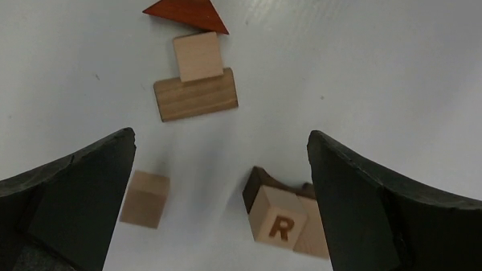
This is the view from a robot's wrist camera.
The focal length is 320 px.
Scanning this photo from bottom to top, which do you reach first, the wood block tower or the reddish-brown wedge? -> the wood block tower
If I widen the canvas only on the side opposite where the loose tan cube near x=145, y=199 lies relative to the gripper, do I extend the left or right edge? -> right
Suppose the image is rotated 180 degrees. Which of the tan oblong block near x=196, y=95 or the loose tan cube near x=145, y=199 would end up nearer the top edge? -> the loose tan cube
